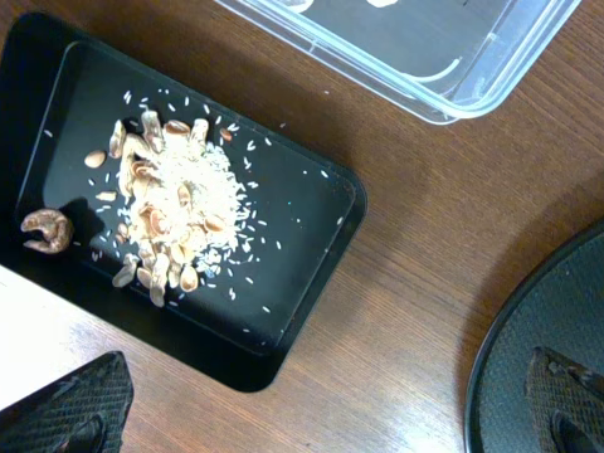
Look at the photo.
| the black tray at 67,77 distance along gripper axis (inches) | 10 |
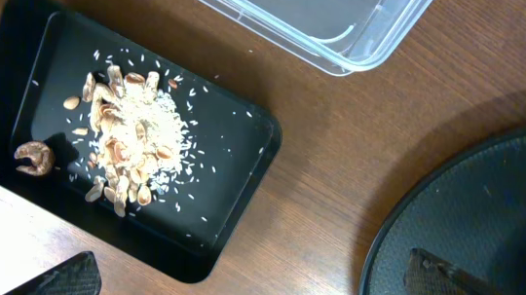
| the black tray at 50,39 distance along gripper axis (inches) | 10 |
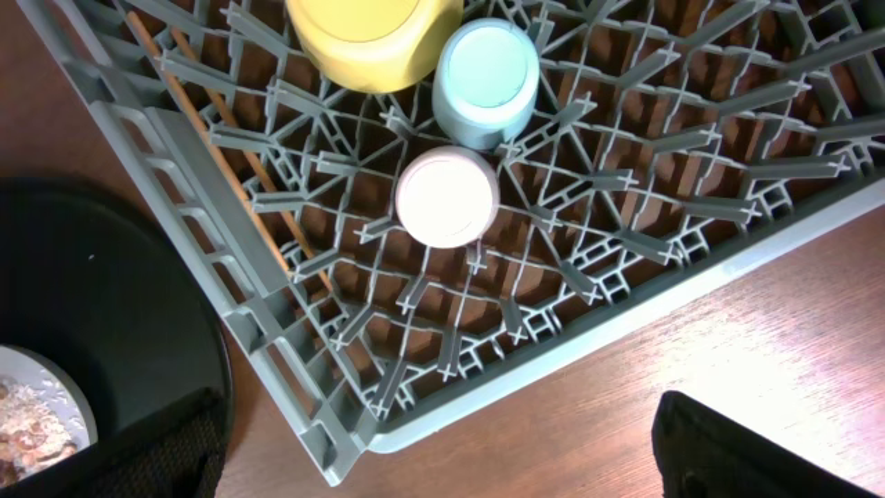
| the yellow bowl at 374,40 distance along gripper axis (inches) | 9 |
